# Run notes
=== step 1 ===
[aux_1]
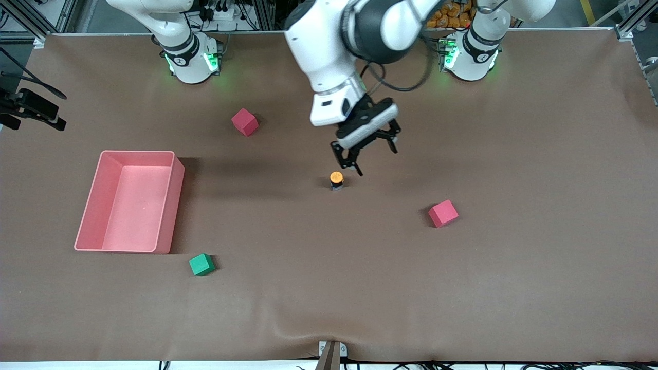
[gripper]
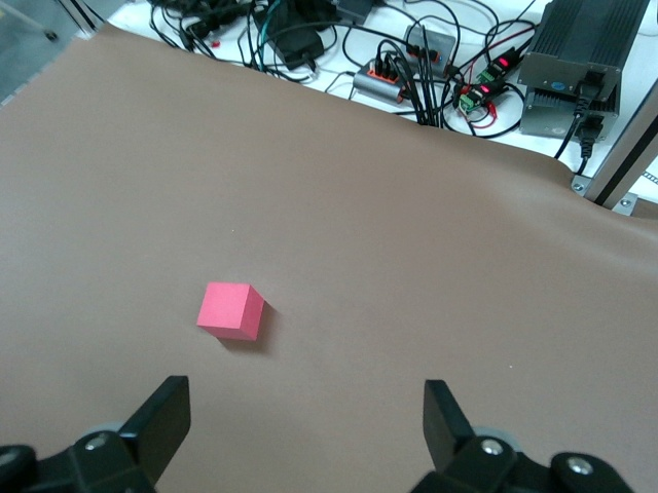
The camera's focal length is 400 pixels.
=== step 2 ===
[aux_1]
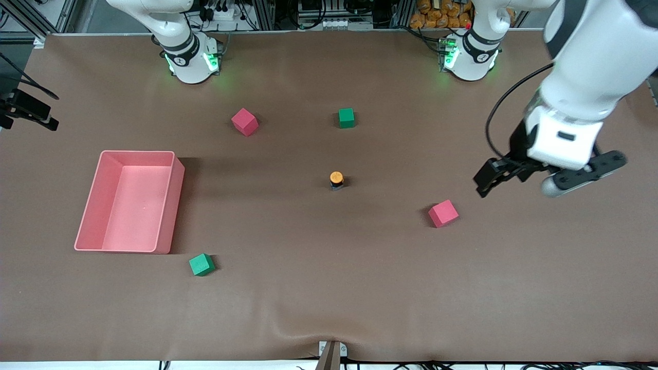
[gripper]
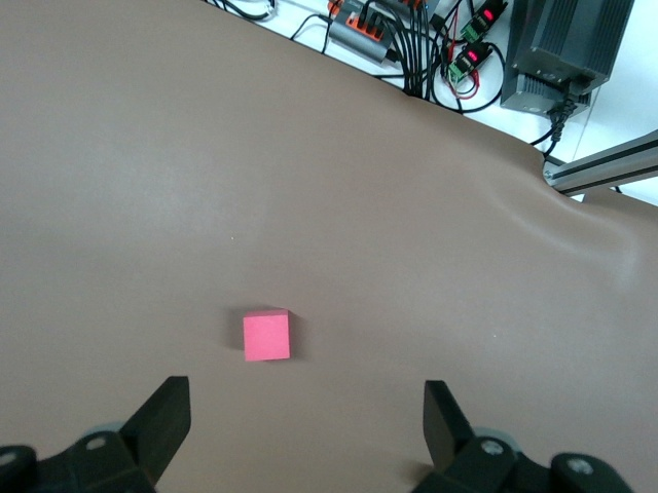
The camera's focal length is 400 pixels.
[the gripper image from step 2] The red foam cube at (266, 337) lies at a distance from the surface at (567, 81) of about 55.7 centimeters.
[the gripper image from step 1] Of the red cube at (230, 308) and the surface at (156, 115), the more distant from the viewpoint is the surface at (156, 115).
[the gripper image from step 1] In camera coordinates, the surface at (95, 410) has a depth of 53.2 centimeters.
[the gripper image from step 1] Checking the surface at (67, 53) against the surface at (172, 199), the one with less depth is the surface at (172, 199).
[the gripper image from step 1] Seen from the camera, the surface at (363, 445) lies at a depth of 45.4 centimeters.
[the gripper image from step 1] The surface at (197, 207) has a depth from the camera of 66.0 centimeters.
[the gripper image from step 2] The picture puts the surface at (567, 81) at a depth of 56.7 centimeters.
